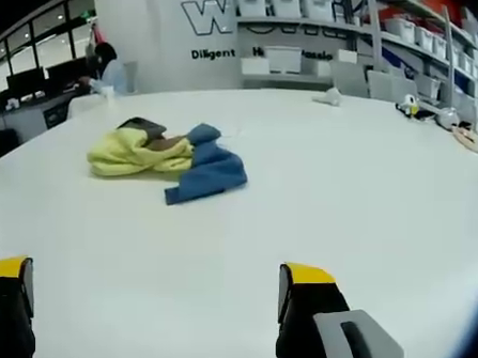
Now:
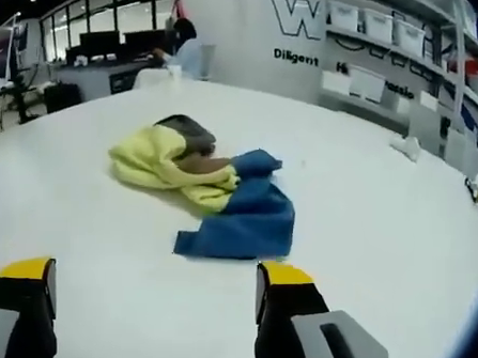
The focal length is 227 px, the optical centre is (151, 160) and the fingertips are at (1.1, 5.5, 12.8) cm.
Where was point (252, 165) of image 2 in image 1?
[200, 134]
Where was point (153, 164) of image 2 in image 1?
[126, 156]
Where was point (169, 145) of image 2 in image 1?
[135, 139]
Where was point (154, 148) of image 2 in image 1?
[123, 144]
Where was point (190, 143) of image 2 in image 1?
[149, 133]
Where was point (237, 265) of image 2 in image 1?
[215, 198]
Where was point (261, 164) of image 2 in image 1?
[206, 133]
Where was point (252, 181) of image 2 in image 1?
[203, 145]
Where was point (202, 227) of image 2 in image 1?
[181, 181]
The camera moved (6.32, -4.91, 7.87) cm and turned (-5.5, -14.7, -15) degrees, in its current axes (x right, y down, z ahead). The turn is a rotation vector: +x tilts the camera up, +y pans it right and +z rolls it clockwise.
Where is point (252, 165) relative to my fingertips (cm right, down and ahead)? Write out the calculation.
Match in image 1: (200, 134)
Lens distortion: small
With the camera's turn undone = (200, 134) rotated by (5.5, 14.7, 15) degrees = (276, 131)
Parallax in y = 131 − 165 = -34 px
Pixels from centre = 131 − 160 = -29 px
Depth = (focal length × move down − pixels from centre × move ahead) / parallax = (227 × (-4.91) − (-29) × 7.87) / (-34) = (-1114.57 − (-228.23)) / (-34) = -886.34 / (-34) = 26.1 cm
Right of the camera ≈ 12.5 cm
Down from the camera ≈ 0.6 cm
From the fingertips = (right, down, depth) − fingertips = (12.5, 0.6, 26.1) − (1.1, 5.5, 12.8) = (11.4, -4.9, 13.3) cm
Between the fingers? no
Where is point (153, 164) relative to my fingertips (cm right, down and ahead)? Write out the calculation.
Match in image 1: (126, 156)
Lens distortion: small
With the camera's turn undone = (126, 156) rotated by (5.5, 14.7, 15) degrees = (189, 135)
Parallax in x = 189 − 153 = 36 px
Pixels from centre = 189 − 151 = 38 px
Depth = (focal length × move right − pixels from centre × move ahead) / parallax = (227 × 6.32 − 38 × 7.87) / 36 = (1434.64 − 299.06) / 36 = 1135.58 / 36 = 31.5 cm
Right of the camera = (x − centre x) × depth / focal length = (153 − 151) × 31.5 / 227 = 0.3 cm
Down from the camera = (y − centre y) × depth / focal length = (164 − 160) × 31.5 / 227 = 0.6 cm
From the fingertips = (right, down, depth) − fingertips = (0.3, 0.6, 31.5) − (1.1, 5.5, 12.8) = (-0.8, -4.9, 18.7) cm
Between the fingers? no
